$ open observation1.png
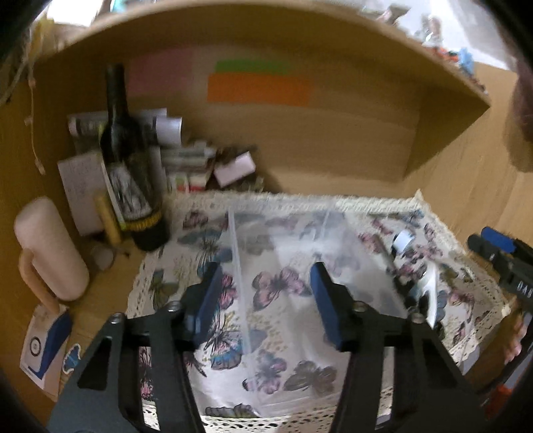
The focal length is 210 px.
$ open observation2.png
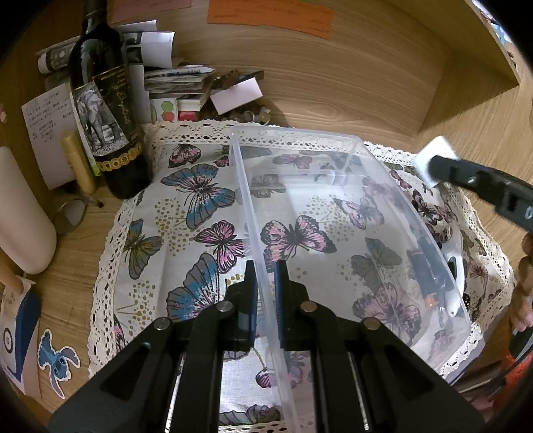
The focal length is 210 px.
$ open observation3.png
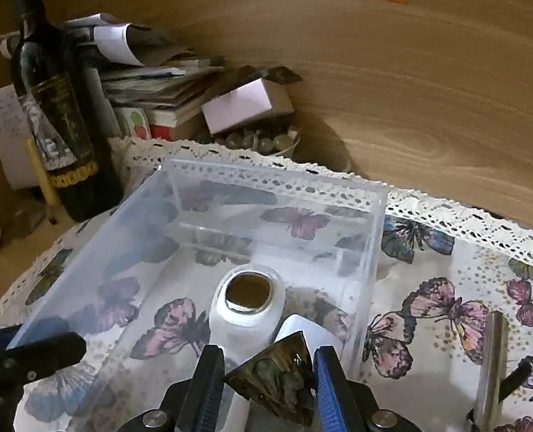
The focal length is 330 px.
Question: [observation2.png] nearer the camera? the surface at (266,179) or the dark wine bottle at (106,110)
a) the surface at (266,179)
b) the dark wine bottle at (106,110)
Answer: b)

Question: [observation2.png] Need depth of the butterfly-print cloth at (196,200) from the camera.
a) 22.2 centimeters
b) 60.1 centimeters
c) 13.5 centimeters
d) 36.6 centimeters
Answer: a)

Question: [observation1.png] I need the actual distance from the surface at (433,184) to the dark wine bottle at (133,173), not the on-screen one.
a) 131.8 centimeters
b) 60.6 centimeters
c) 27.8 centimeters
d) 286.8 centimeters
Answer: b)

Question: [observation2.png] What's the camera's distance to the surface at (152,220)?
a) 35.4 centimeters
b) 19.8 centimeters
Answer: b)

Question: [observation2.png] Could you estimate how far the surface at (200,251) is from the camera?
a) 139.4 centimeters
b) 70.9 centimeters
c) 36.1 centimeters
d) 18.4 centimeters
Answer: d)

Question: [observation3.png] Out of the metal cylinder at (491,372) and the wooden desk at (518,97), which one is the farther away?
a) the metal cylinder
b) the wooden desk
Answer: b)

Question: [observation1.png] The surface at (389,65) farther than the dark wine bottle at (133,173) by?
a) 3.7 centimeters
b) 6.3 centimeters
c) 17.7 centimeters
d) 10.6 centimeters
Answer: b)

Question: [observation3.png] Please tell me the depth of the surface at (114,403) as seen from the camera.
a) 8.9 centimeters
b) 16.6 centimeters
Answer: b)

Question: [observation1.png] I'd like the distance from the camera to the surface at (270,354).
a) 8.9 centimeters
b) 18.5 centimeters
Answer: b)

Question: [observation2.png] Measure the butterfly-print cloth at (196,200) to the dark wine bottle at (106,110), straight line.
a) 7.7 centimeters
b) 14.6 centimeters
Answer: b)

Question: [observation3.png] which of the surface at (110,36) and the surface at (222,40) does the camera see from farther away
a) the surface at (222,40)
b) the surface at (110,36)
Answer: a)

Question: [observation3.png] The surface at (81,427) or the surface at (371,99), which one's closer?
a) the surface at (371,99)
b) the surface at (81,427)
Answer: b)

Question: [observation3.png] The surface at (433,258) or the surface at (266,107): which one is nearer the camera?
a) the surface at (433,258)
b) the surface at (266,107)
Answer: a)

